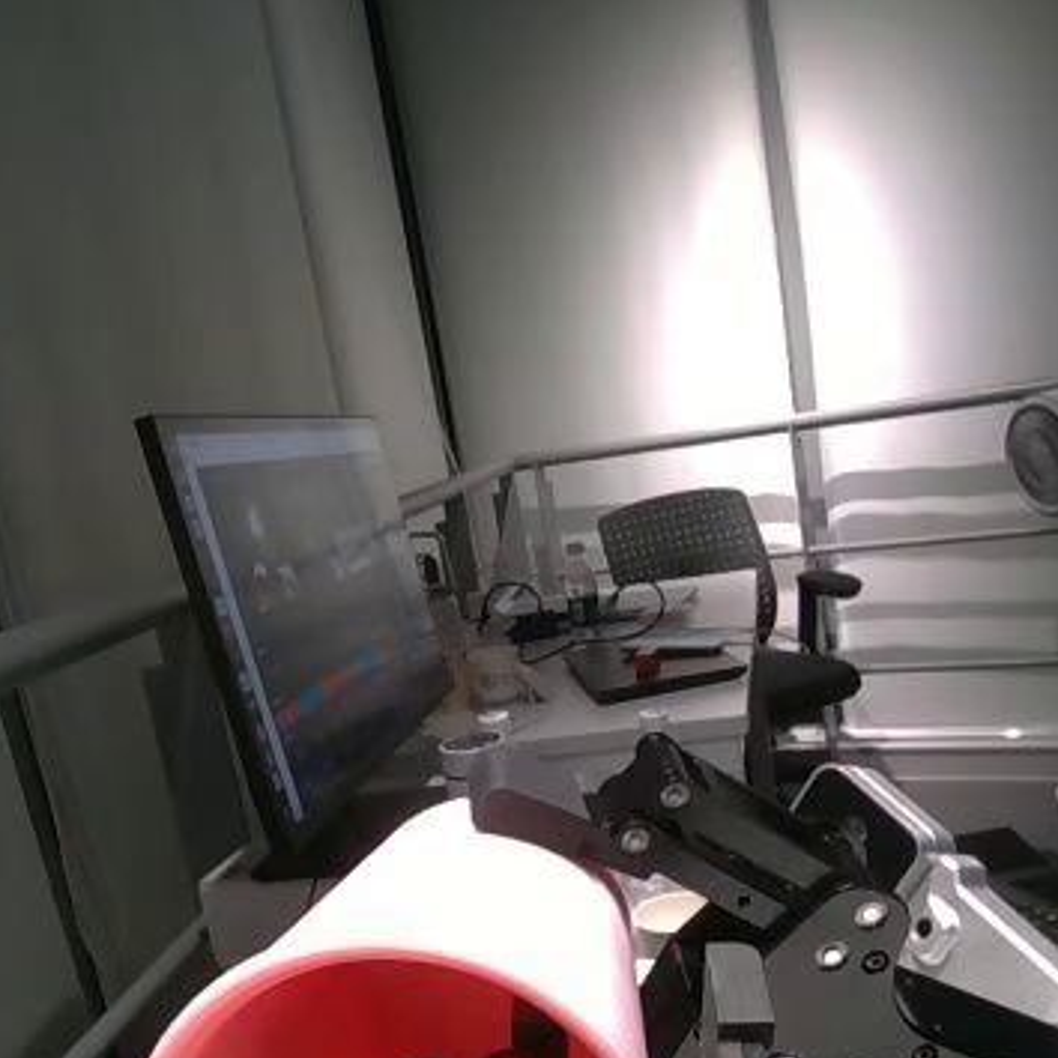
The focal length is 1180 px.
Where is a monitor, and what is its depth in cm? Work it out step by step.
Position in the image: (282, 506)
Opposite edges: (254, 419), (364, 779)
Size in pixels = sqrt((364 - 254)**2 + (779 - 419)**2) = 376 px
Physical size ~ 35.9 cm
Distance = focal length * physical size / size in pixels = 1180 * 35.9 / 376 = 112.7 cm
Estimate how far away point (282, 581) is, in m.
1.046
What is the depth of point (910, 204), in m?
2.684
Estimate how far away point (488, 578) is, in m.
2.945
